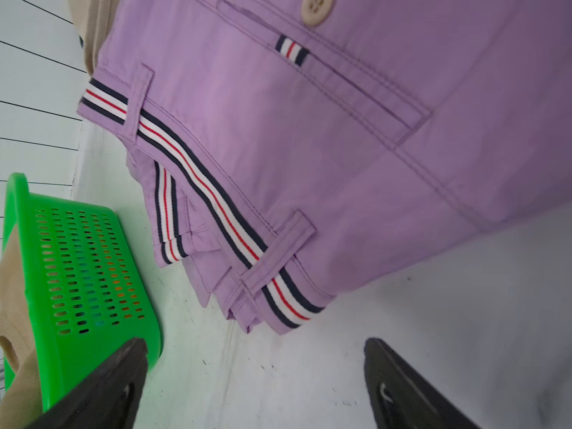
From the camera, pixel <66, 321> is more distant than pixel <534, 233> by 7 centimeters.
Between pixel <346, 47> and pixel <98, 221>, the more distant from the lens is pixel <98, 221>.
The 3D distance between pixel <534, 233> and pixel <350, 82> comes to 8 centimeters.
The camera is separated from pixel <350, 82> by 10 centimeters.
